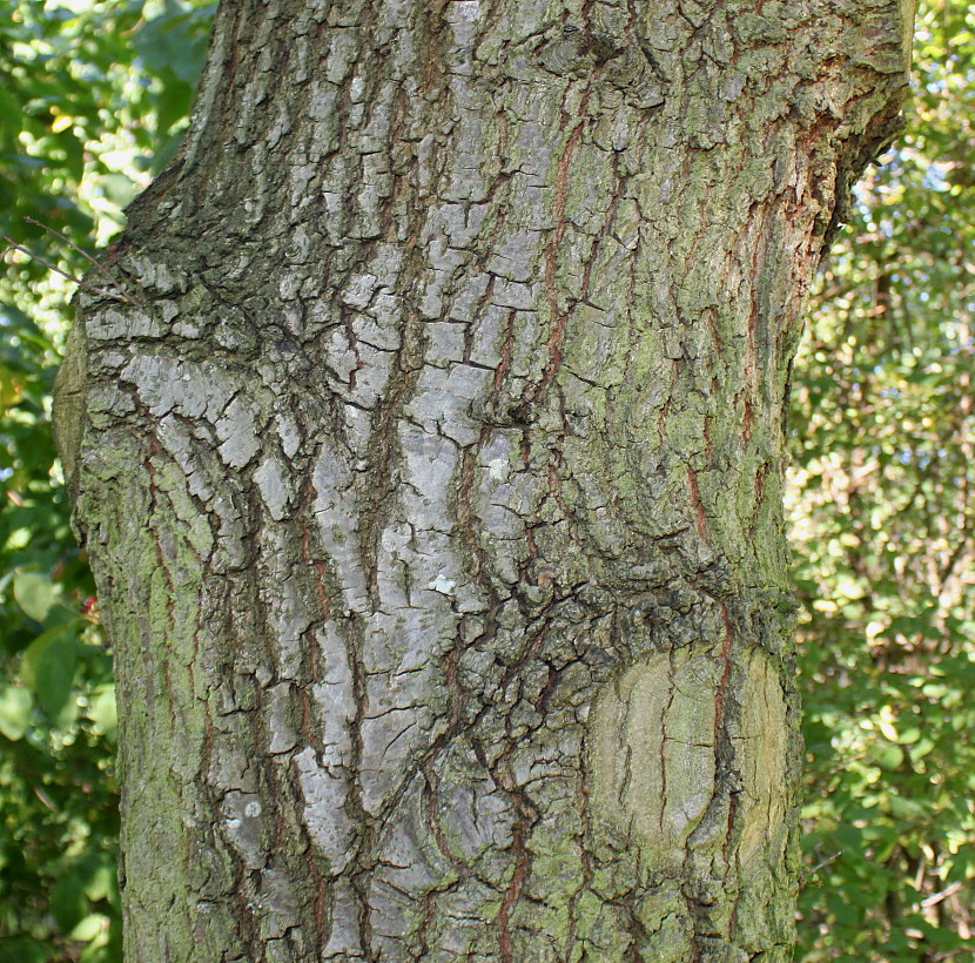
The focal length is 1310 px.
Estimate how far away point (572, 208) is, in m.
0.641
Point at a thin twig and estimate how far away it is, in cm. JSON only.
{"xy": [87, 258], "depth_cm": 61.7}
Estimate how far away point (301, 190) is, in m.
0.656
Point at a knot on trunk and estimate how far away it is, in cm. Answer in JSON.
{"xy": [605, 65], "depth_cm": 64.8}
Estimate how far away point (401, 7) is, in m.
0.660
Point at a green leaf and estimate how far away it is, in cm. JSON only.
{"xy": [51, 667], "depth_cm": 89.1}
